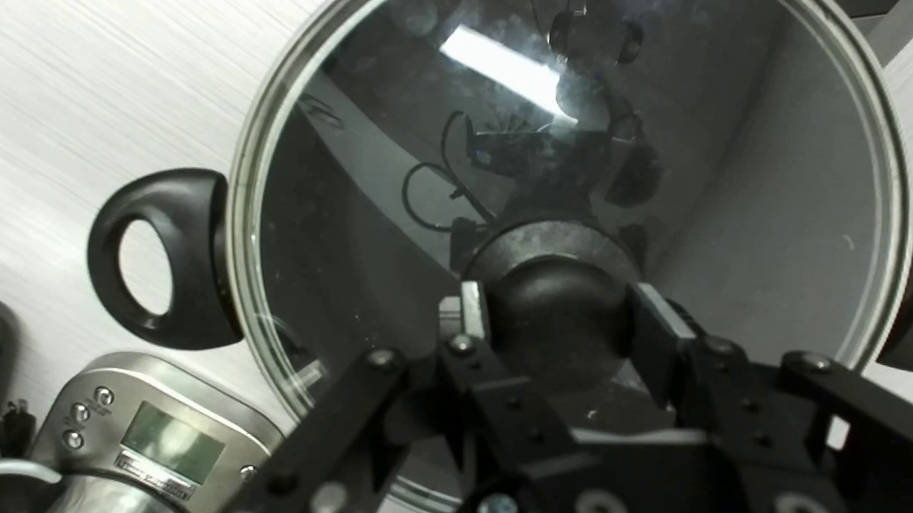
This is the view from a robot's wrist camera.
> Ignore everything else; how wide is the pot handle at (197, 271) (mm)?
about 59 millimeters
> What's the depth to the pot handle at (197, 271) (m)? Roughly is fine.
about 0.21 meters
